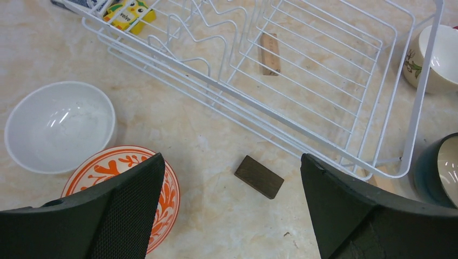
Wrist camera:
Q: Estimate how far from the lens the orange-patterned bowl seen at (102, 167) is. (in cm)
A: roughly 25.3 cm
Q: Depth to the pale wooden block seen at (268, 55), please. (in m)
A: roughly 0.377 m
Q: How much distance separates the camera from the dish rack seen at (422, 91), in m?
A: roughly 0.261 m
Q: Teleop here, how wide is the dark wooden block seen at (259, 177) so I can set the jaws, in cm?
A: roughly 3.1 cm
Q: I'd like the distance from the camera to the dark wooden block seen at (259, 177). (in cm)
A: roughly 30.4 cm
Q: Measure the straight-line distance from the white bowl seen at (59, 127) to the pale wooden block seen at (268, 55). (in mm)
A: roughly 312 mm
